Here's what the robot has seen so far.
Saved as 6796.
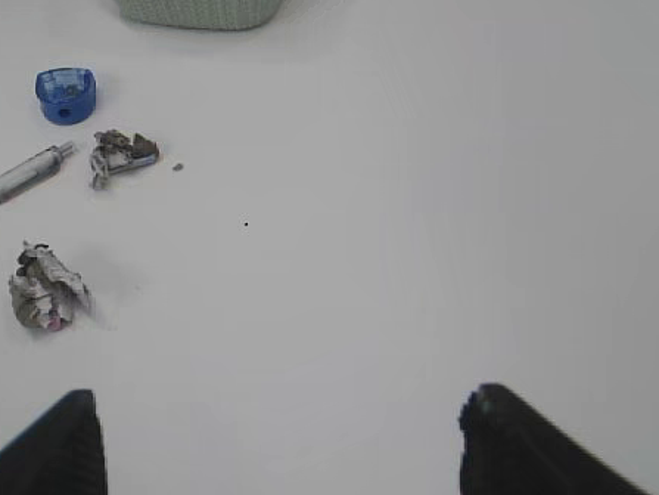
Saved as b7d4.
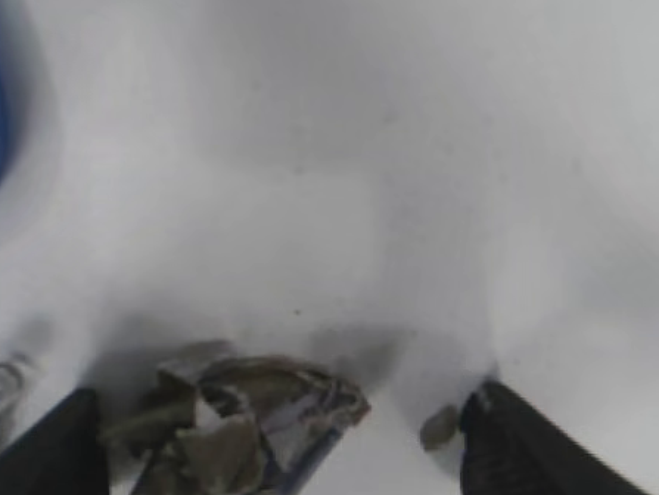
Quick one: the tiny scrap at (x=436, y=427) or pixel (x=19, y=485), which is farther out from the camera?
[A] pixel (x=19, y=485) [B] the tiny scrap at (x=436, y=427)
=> [B] the tiny scrap at (x=436, y=427)
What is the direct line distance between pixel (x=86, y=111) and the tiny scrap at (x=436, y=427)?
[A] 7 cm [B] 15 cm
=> [A] 7 cm
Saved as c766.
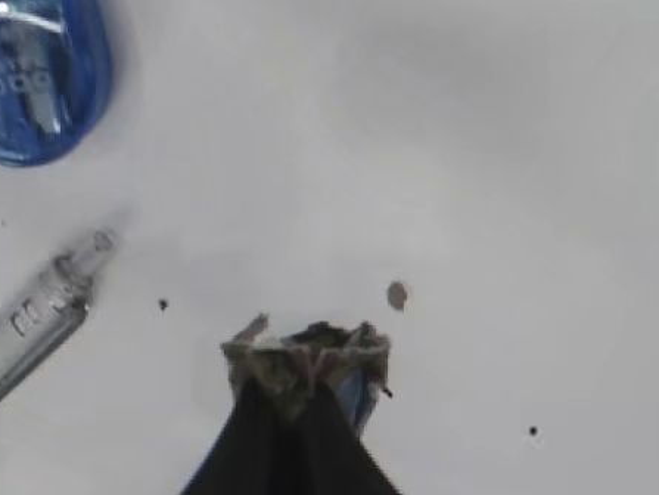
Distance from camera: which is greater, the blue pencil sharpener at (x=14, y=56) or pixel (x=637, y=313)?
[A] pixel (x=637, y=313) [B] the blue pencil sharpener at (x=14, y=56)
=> [A] pixel (x=637, y=313)
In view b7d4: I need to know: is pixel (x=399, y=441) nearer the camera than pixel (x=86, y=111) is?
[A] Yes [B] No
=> [B] No
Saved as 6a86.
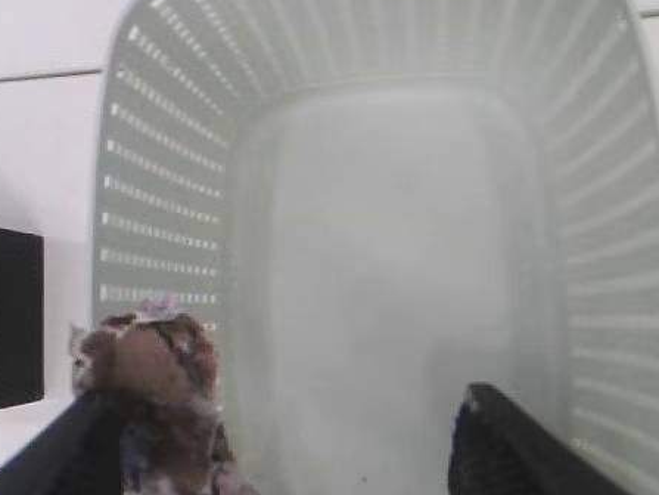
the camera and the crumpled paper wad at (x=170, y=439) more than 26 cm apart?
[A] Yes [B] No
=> [B] No
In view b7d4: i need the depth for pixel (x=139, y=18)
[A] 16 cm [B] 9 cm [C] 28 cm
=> [B] 9 cm
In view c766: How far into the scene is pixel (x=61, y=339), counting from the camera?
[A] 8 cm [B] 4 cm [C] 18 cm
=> [C] 18 cm
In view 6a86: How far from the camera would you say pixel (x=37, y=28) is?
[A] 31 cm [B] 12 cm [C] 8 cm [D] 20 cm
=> [A] 31 cm
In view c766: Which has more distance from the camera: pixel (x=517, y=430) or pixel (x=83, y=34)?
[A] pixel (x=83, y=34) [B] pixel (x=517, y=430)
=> [B] pixel (x=517, y=430)
